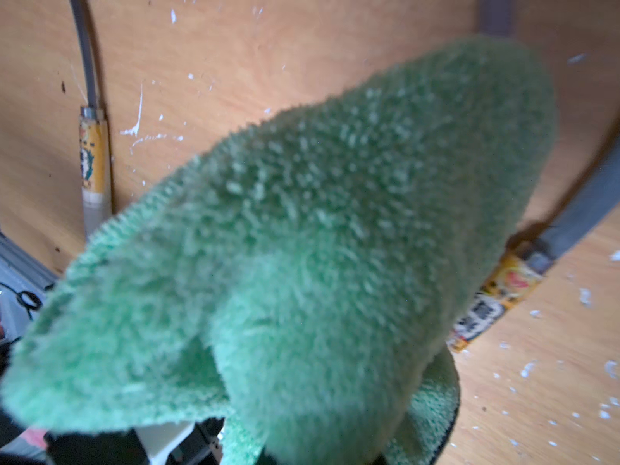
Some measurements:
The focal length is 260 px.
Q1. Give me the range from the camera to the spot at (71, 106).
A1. About 27.6 centimeters from the camera.

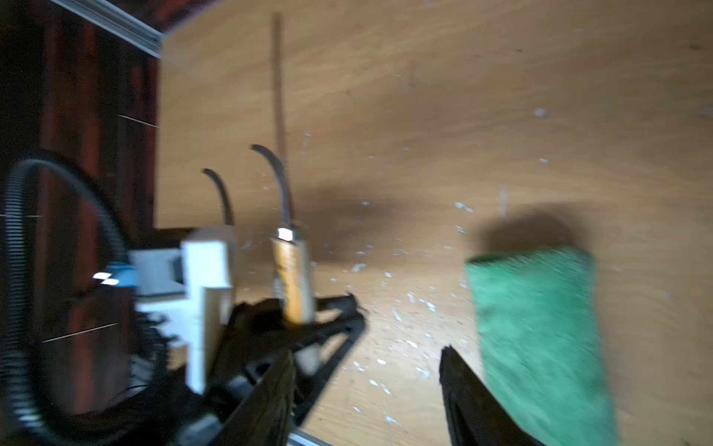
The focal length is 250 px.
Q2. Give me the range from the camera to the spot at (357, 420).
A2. About 32.8 centimeters from the camera.

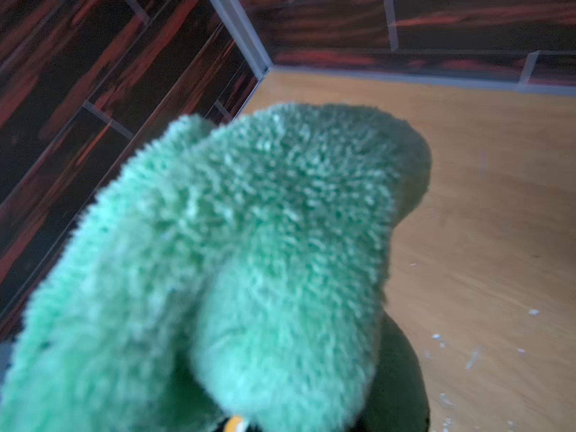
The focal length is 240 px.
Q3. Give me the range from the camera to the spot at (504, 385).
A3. About 26.8 centimeters from the camera.

